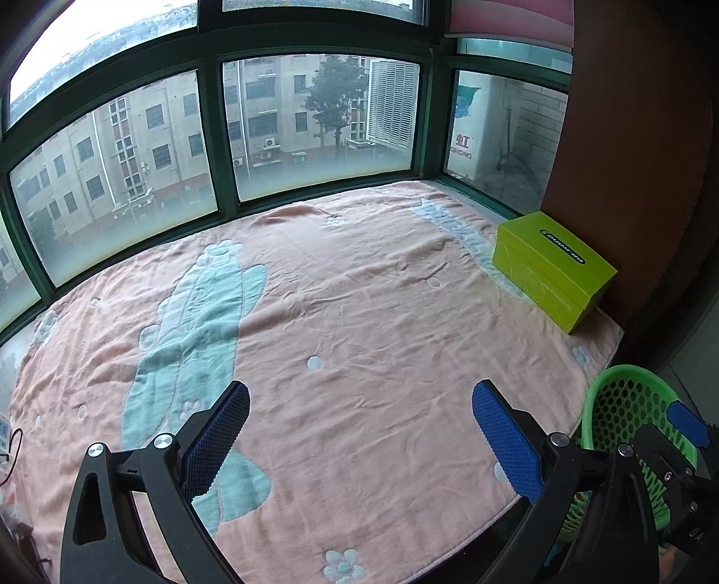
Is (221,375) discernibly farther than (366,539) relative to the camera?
Yes

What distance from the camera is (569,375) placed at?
0.978 feet

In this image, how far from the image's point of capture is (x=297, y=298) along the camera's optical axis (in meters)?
0.404

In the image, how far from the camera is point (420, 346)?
346 millimetres

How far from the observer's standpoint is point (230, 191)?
0.572 meters

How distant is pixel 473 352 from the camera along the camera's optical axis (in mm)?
337

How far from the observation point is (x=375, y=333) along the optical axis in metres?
0.363

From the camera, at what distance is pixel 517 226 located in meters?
0.416

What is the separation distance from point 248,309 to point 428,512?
1.164 ft

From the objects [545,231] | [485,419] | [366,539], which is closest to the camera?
[485,419]

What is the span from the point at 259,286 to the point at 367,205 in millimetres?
355

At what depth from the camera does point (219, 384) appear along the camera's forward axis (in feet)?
0.979

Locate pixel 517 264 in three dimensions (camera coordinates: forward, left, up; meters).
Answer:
(0.420, -0.275, 0.071)

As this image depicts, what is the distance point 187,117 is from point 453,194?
73.5cm

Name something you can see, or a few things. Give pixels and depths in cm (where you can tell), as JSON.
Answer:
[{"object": "basket", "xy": [629, 372]}, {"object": "lime green box", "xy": [553, 270], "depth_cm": 34.6}, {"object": "pink blanket", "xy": [360, 292], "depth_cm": 42.0}]

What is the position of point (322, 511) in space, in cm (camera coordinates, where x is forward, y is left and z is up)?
(20.4, 3.4, -19.1)

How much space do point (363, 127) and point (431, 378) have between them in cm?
68.7

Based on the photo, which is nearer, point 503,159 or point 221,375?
point 221,375
